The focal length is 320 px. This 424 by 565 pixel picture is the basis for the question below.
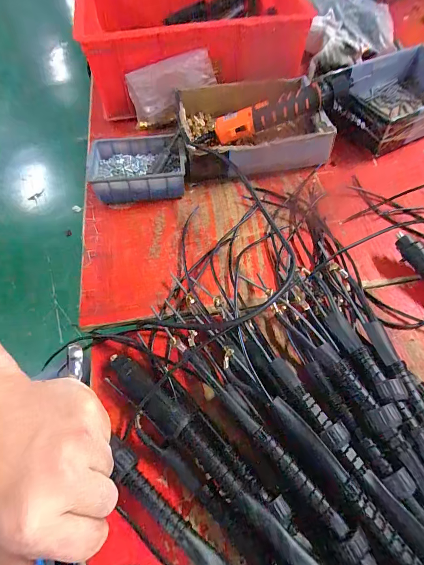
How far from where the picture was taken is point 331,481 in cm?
27.1

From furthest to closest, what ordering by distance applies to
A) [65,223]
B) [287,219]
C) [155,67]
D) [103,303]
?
1. [65,223]
2. [155,67]
3. [287,219]
4. [103,303]

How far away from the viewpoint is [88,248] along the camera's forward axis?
46.4cm

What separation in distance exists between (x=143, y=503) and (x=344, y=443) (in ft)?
0.63

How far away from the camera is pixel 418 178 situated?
0.55 metres

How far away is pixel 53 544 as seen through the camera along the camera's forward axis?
0.563 feet

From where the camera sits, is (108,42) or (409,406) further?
(108,42)

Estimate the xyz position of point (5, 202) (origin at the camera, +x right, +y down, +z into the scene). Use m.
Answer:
(-1.076, -0.417, 1.657)

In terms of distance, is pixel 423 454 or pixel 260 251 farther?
pixel 260 251

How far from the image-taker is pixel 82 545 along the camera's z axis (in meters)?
0.19

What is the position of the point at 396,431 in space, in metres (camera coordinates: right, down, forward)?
(0.164, 0.132, 0.282)

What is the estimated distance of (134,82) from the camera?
535 mm

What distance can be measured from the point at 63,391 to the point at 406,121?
613 mm

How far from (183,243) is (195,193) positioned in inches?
4.03

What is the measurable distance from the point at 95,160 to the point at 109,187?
0.229ft

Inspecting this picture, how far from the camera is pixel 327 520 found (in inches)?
10.38

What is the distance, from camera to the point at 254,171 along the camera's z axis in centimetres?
51.9

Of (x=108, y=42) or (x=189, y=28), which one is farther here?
(x=108, y=42)

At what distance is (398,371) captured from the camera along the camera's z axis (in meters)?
0.33

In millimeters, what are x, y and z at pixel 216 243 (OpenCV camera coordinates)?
(7, -57, 459)

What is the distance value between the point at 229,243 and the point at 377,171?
30.8 cm

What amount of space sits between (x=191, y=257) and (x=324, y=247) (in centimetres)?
19.2

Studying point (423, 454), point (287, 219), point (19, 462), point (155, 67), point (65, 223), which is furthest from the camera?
point (65, 223)
